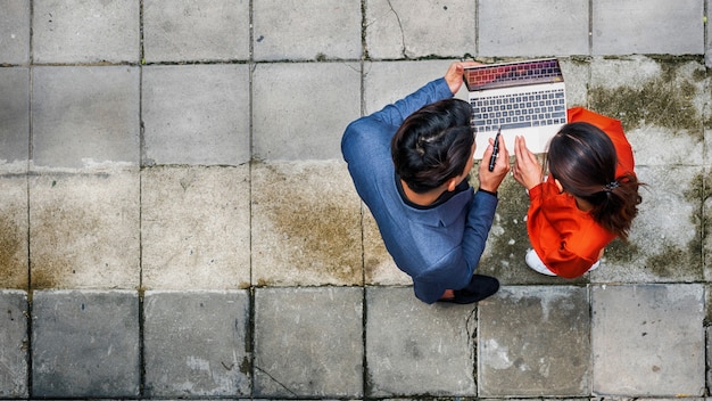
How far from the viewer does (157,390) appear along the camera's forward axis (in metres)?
4.41

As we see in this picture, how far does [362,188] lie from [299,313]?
1.65 m

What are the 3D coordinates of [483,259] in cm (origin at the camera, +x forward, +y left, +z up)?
(433, -82, -38)

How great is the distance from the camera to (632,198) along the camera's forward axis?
111 inches

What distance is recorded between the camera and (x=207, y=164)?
441 cm

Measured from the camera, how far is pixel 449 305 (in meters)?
4.31

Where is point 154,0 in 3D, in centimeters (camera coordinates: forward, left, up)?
(446, 133, 132)

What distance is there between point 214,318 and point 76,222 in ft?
3.64

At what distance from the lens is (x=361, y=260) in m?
4.36

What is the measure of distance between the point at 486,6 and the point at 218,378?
298 cm

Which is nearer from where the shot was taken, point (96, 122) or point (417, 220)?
point (417, 220)

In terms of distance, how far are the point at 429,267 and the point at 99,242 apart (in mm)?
2564

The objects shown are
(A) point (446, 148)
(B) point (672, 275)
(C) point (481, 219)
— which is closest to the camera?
(A) point (446, 148)

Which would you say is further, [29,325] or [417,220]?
[29,325]

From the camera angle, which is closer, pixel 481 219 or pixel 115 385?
pixel 481 219

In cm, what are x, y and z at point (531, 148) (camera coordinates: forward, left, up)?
(334, -87, 26)

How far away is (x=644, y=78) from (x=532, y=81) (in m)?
1.39

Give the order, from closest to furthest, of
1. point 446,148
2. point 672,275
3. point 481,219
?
1. point 446,148
2. point 481,219
3. point 672,275

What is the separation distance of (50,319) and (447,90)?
9.90ft

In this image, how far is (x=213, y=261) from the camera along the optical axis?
4.40 metres

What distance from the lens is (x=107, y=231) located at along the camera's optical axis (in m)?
4.44

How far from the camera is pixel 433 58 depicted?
4367mm

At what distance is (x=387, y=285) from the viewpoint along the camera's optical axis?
4.35m
